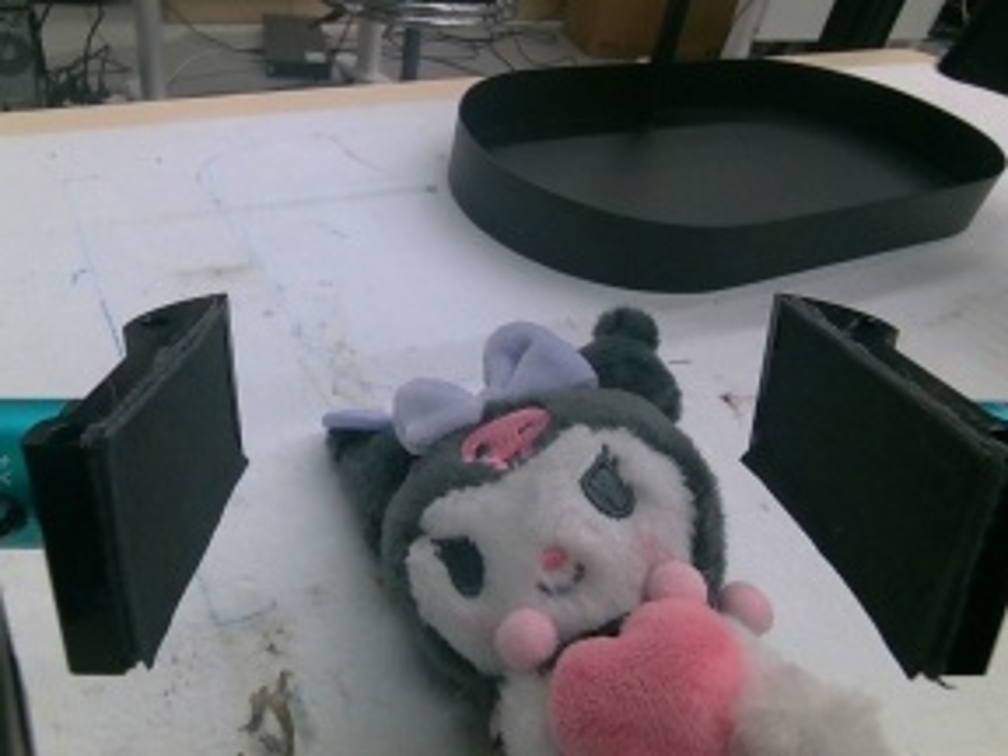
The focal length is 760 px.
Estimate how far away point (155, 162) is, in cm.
32.4
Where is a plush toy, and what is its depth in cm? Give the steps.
Pixel: (537, 488)
Edges: (443, 674), (721, 518)
Apparent size = sqrt((721 - 443)^2 + (674 - 518)^2) = 319 px
Real size ≈ 6.0 cm
Distance = focal length * real size / apparent size = 760 * 6.0 / 319 = 14.3 cm
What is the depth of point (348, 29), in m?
2.218
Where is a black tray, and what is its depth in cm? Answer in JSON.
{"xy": [694, 176], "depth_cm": 37.9}
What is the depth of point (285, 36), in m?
2.172
